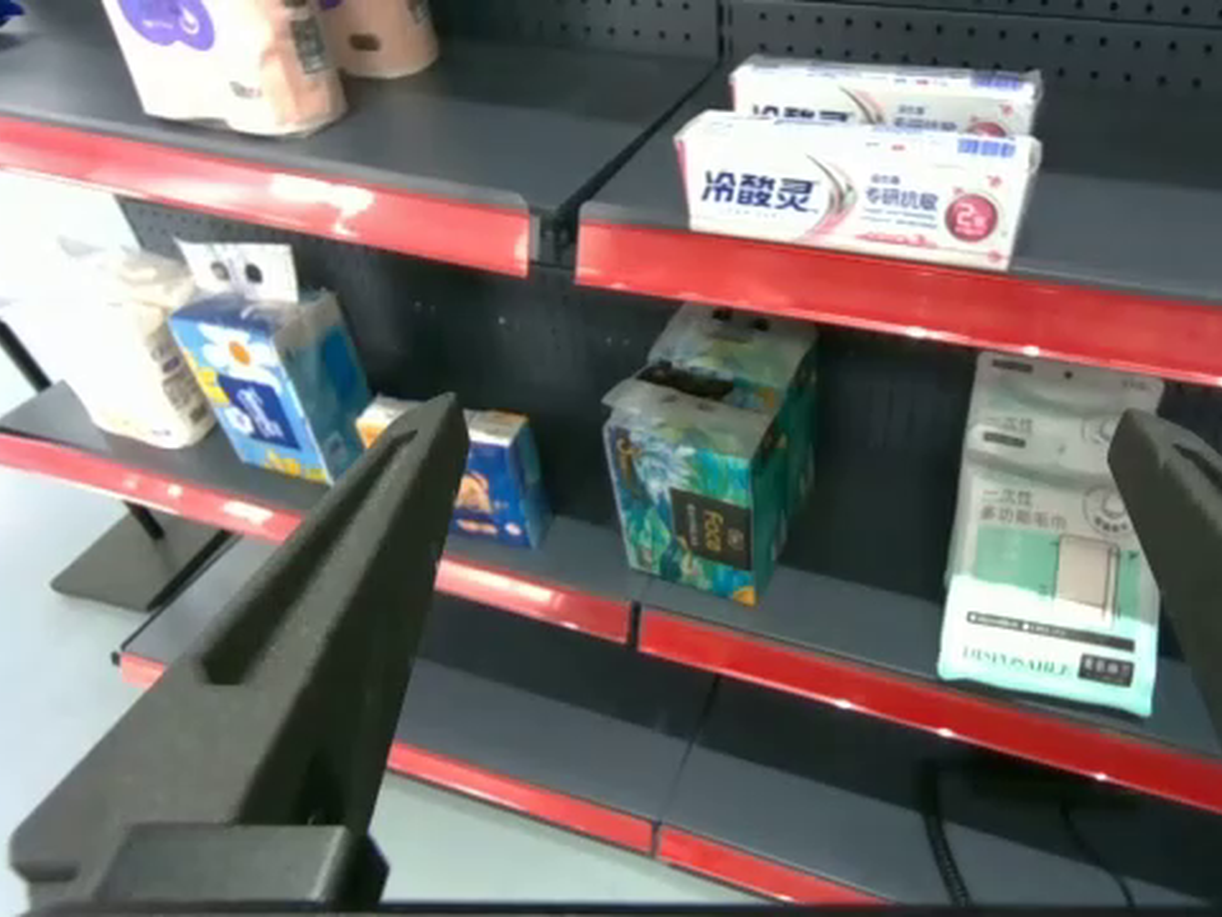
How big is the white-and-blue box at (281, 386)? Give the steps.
True span ≈ 19.3 cm
Edges: (248, 300), (318, 481)
Span in the image = √((318 - 248)² + (481 - 300)²) = 194 px
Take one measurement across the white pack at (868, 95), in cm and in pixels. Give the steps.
True span ≈ 19.1 cm
Edges: (731, 87), (1036, 105)
Span in the image = √((1036 - 731)² + (105 - 87)²) = 306 px
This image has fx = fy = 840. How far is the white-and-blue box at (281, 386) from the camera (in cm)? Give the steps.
Distance from the camera = focal length · true span / span in the image = 840 · 19.3 / 194 = 83.6 cm
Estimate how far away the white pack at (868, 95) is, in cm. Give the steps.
Distance from the camera = focal length · true span / span in the image = 840 · 19.1 / 306 = 52.4 cm
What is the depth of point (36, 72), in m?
0.699
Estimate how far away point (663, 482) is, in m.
0.704
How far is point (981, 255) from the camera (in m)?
0.457
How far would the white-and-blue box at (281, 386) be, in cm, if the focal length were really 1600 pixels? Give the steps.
Distance from the camera = focal length · true span / span in the image = 1600 · 19.3 / 194 = 159.2 cm
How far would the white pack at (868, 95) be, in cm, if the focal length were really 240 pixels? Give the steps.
Distance from the camera = focal length · true span / span in the image = 240 · 19.1 / 306 = 15.0 cm
